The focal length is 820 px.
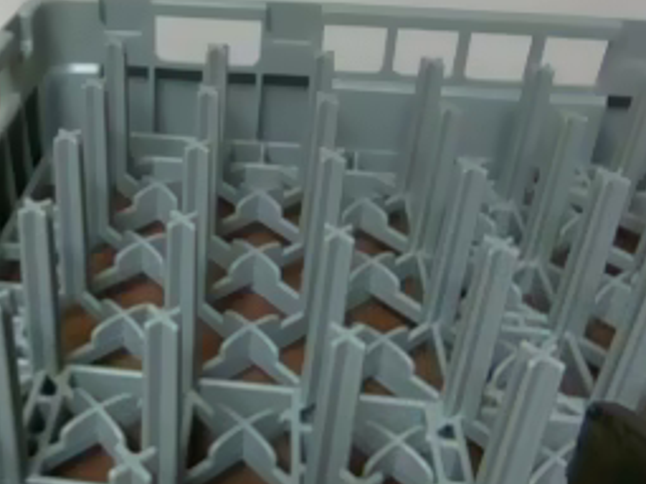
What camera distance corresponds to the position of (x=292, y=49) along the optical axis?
46.7 centimetres

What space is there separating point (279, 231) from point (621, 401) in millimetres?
172

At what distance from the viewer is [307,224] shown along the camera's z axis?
40.8cm

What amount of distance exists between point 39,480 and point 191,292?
0.083 meters

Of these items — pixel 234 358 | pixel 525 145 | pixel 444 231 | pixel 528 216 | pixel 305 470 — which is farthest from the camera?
pixel 525 145

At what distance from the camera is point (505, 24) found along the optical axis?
46.9 cm

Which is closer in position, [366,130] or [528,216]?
[528,216]

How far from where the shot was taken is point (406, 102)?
0.483 meters

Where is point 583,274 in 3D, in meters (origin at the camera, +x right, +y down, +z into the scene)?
(0.102, 0.012, 0.361)

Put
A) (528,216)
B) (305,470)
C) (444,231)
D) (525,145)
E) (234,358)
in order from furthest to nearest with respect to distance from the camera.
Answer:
(525,145), (528,216), (444,231), (234,358), (305,470)

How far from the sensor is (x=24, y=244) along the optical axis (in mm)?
283

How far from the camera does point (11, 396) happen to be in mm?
252

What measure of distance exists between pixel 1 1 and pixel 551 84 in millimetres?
379

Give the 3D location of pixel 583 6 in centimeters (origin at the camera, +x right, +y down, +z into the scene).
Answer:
(17.5, -16.3, 60.0)

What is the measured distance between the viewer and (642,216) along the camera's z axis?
0.456 meters

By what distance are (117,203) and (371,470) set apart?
208mm

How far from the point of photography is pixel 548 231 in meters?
0.425

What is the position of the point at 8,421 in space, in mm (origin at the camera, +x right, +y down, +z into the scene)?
(-101, 59, 257)

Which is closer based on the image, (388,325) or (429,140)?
(388,325)

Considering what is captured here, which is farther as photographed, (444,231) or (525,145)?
(525,145)

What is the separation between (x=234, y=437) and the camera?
299 millimetres

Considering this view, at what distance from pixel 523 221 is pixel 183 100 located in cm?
19.7

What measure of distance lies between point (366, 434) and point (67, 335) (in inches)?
5.16
